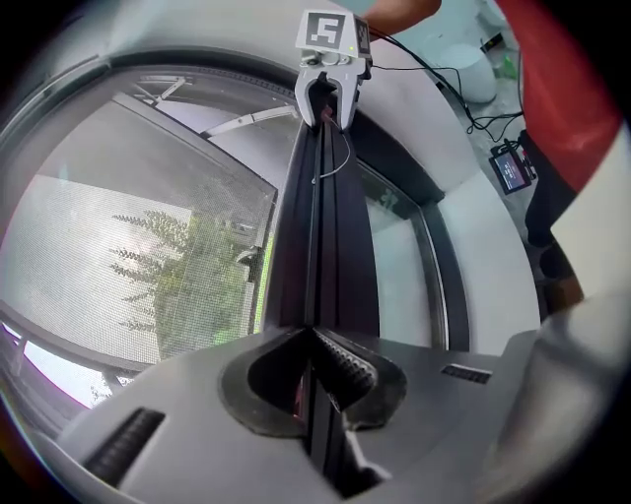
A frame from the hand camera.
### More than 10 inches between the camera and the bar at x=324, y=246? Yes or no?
No.

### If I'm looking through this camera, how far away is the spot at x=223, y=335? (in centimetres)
Somewhere near 34.9 centimetres.

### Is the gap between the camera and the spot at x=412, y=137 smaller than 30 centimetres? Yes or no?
No.

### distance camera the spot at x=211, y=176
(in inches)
16.6 inches.

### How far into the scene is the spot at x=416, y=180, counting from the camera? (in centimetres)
52.6 centimetres from the camera.

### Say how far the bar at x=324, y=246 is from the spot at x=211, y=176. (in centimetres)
52.9 centimetres or so.

